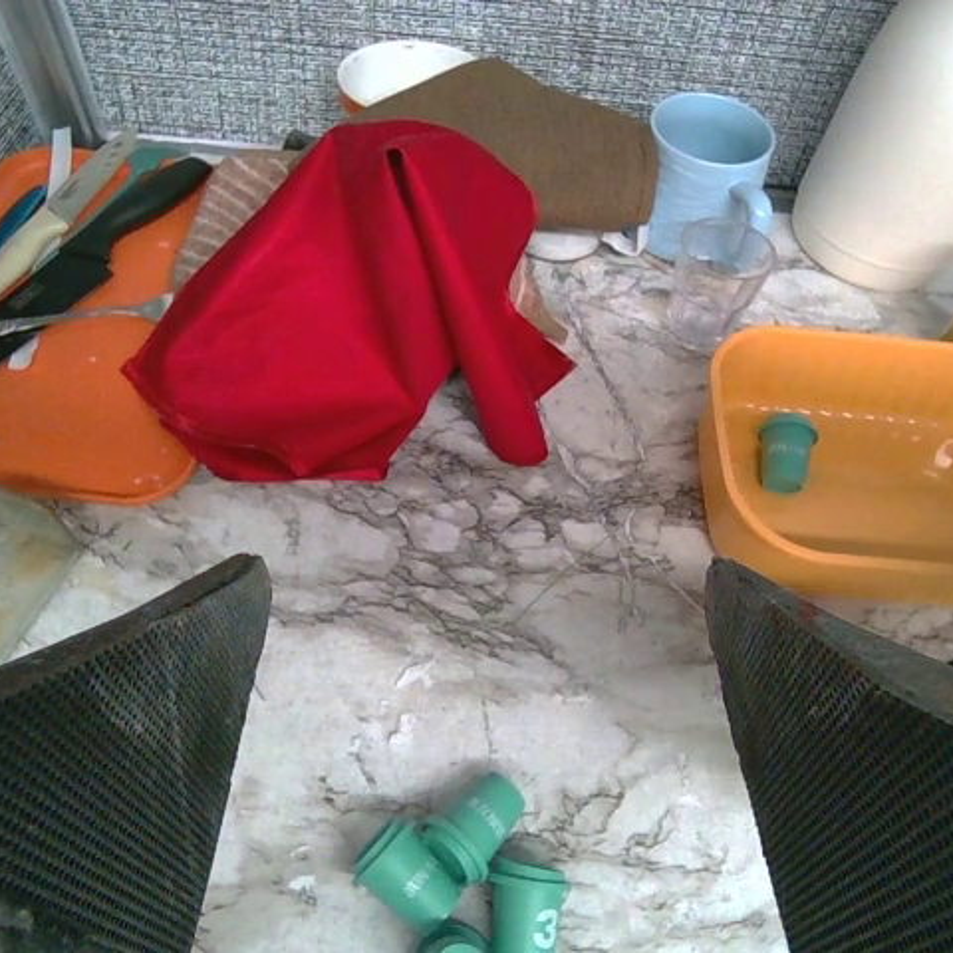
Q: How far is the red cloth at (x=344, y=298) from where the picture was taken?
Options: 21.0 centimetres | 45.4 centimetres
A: 45.4 centimetres
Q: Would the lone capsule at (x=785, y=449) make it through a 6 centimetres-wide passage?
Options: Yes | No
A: Yes
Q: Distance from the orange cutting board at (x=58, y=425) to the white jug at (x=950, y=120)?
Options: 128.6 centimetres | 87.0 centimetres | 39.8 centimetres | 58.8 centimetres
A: 58.8 centimetres
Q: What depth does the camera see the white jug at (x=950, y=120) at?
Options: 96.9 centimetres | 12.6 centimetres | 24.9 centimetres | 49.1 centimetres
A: 49.1 centimetres
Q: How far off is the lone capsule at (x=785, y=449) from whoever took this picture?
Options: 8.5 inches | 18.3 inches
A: 18.3 inches
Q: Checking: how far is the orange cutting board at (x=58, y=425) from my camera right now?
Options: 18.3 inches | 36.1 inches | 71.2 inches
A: 18.3 inches
